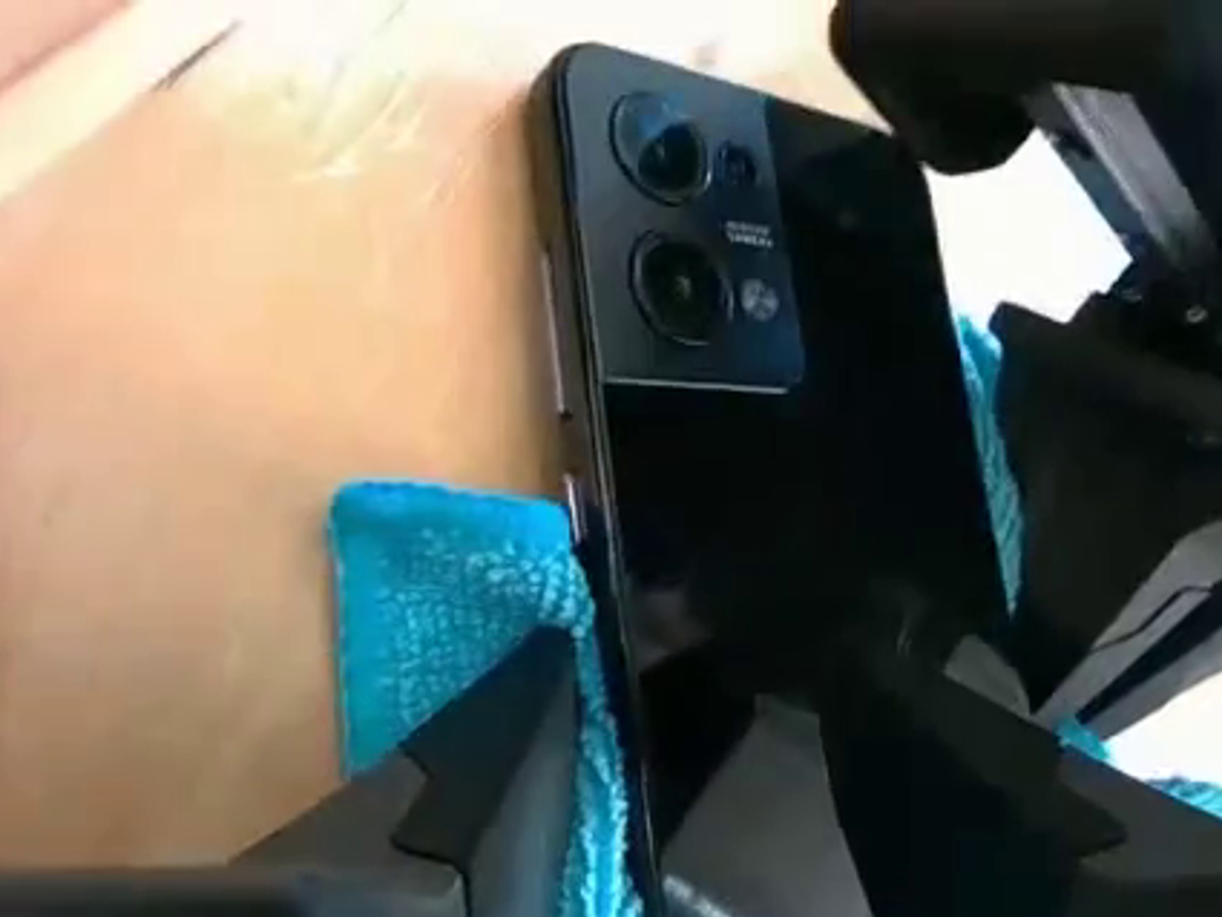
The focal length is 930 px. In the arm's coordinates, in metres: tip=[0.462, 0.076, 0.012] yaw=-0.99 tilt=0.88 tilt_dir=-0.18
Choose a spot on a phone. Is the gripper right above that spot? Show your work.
Phone: pixel (783, 372)
Where the gripper would land: (702, 673)
Error right in the picture ≈ 0.012 m
Error up in the picture ≈ 0.041 m
Picture right, in the arm's axes = (cos(yaw), sin(yaw)) = (cos(-0.99), sin(-0.99)) = (0.549, -0.836)
Picture up, in the arm's axes = (-sin(yaw), cos(yaw)) = (0.836, 0.549)
Move = error right × picture right + error up × picture up = 0.012 × (0.549, -0.836) + 0.041 × (0.836, 0.549) = (0.041, 0.012) m
Goal = tip + move = (0.462, 0.076) + (0.041, 0.012) = (0.503, 0.088) m
Length of the move = √(0.041² + 0.012²) = 0.043 m
Lined up (within 0.02 m)? 0.043 ≥ 0.02, so no
